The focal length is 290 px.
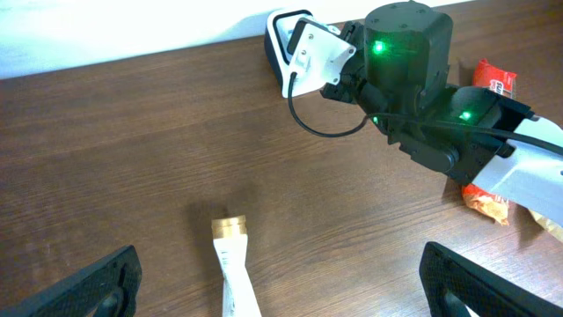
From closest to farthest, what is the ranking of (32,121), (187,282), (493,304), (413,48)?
(493,304), (413,48), (187,282), (32,121)

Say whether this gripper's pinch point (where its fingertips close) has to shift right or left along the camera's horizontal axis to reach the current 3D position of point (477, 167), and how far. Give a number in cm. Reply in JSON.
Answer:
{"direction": "right", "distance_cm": 17.2}

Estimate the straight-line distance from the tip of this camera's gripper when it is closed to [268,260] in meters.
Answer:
0.361

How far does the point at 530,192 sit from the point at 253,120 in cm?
38.0

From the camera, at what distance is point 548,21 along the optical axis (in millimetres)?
693

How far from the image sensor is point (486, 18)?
0.663m

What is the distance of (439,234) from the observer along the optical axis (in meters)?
0.490

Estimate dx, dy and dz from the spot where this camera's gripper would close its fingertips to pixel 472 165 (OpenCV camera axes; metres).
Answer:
(0.170, -0.028, 0.157)

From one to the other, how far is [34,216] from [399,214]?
562 millimetres

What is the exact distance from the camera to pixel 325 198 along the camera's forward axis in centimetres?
47.7

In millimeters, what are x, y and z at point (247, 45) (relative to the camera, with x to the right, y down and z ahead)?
(-67, -215, 539)

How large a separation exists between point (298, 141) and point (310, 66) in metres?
0.170

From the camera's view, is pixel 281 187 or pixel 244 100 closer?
pixel 281 187

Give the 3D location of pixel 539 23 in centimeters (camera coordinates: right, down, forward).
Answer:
(62.3, -33.0, 68.8)

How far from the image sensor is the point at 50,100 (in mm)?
454

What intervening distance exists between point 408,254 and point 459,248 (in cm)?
9.8

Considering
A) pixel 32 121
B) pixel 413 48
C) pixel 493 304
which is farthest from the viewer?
pixel 32 121

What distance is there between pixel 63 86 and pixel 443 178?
2.220ft

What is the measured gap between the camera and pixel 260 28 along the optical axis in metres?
0.535

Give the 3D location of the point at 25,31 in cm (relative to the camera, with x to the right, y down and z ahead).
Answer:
(-36.1, -17.9, 39.7)

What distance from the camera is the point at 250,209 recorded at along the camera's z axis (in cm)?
45.3

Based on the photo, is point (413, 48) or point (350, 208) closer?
point (413, 48)

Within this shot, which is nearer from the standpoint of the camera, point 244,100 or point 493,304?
point 493,304

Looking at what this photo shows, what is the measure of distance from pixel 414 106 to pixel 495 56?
0.545 meters

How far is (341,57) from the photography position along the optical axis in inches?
13.82

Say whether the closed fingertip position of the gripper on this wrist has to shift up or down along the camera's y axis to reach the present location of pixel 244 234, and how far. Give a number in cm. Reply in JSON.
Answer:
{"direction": "down", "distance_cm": 7.1}

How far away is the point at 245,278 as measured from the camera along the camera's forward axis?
38.9 centimetres
